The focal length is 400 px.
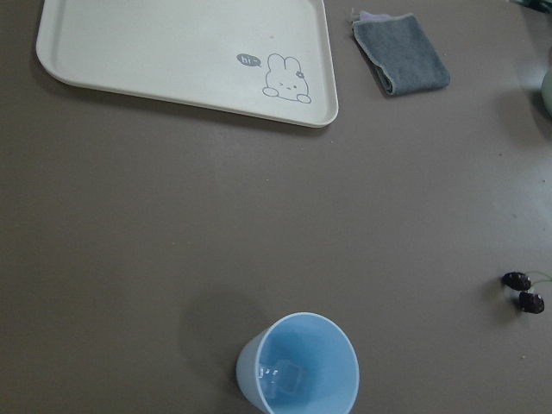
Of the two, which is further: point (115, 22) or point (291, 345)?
point (115, 22)

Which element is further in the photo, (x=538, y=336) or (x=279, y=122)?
(x=538, y=336)

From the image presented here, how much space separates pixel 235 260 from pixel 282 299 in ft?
0.187

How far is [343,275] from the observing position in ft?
1.322

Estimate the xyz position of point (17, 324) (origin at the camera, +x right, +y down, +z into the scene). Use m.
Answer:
(-0.186, 0.083, 0.288)

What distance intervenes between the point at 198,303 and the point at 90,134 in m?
0.178

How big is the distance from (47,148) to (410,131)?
1.341ft

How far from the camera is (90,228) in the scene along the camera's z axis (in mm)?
329

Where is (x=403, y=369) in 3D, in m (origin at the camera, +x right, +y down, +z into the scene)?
(0.123, 0.156, 0.390)

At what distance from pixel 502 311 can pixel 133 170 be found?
433 mm

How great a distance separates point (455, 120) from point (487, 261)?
20.2cm

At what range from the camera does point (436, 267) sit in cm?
45.2

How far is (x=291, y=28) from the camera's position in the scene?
0.498 meters

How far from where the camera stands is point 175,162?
0.378 m

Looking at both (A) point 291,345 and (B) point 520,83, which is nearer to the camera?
(A) point 291,345

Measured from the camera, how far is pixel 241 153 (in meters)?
0.409

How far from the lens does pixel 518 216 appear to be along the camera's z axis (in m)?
0.535

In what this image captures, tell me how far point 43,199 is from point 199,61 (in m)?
0.211

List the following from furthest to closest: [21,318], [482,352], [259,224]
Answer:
[482,352] → [259,224] → [21,318]

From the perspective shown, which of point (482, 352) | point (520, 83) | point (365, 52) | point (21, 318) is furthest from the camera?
point (520, 83)

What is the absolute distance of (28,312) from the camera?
0.293 m

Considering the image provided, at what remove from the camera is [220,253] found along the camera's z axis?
0.363 metres

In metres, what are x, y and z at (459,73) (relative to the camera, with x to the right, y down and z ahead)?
(0.275, -0.204, 0.602)
